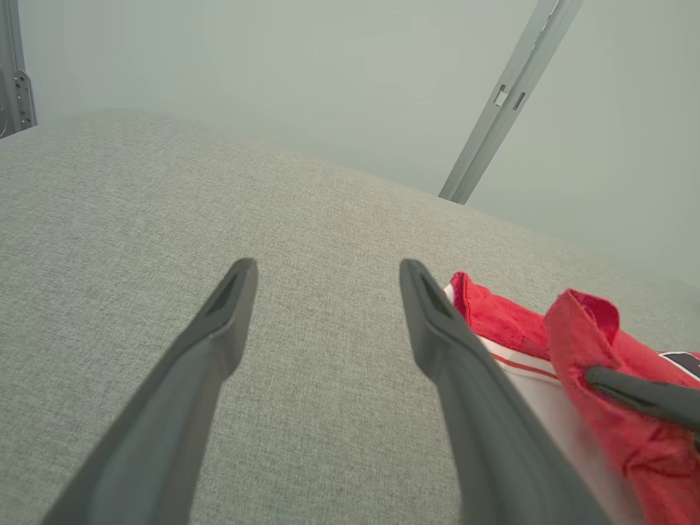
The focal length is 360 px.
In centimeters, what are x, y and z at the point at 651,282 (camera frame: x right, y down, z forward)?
(37.8, 2.5, 47.2)

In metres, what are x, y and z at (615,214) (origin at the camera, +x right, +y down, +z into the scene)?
(0.557, -0.101, 0.788)

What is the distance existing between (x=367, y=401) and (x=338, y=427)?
2.3 centimetres

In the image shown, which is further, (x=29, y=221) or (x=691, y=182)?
(x=691, y=182)

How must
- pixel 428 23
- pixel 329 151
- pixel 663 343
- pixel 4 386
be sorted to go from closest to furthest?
pixel 4 386, pixel 663 343, pixel 428 23, pixel 329 151

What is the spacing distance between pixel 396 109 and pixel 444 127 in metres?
0.105

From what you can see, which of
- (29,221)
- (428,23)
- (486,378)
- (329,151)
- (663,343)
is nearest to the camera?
(486,378)

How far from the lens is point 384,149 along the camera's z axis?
744 millimetres

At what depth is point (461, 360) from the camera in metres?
0.077

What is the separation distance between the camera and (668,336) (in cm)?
37.1

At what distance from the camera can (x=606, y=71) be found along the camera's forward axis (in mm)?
617

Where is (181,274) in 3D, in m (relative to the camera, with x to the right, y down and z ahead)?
(-0.107, 0.008, 0.219)

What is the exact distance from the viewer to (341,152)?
74.6 centimetres

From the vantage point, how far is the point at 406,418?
0.202 meters

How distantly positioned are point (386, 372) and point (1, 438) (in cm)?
18.6

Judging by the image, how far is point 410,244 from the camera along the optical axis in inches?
13.22

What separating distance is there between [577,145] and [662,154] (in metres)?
0.158

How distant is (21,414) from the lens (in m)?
0.138

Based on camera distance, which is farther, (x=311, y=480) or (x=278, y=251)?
(x=278, y=251)

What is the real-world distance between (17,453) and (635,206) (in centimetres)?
98.4

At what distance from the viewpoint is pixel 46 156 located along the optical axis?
266 mm

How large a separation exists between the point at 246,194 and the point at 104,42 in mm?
578

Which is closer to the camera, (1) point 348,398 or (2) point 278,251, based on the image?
(1) point 348,398
